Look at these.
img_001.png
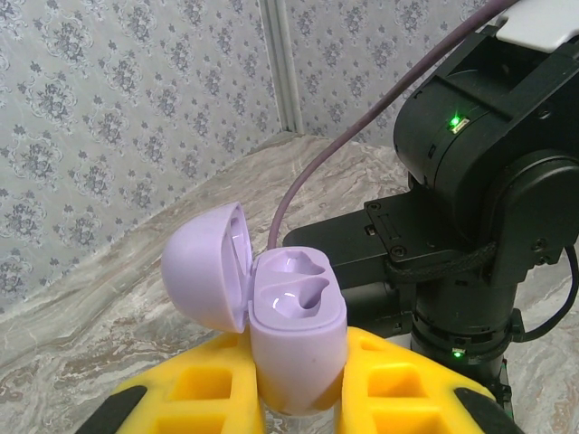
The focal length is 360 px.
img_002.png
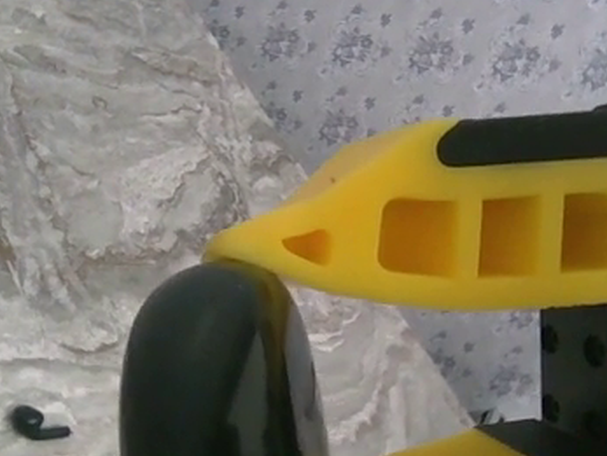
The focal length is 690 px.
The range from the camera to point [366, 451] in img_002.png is 55 cm.
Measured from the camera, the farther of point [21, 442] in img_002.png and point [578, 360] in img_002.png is point [21, 442] in img_002.png.
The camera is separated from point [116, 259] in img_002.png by 46 cm.
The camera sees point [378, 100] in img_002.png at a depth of 76 cm.
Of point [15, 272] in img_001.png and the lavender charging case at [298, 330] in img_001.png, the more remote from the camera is point [15, 272] in img_001.png.
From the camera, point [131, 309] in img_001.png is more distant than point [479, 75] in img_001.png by 31 cm.
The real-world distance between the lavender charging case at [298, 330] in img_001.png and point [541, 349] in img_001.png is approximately 38 cm.
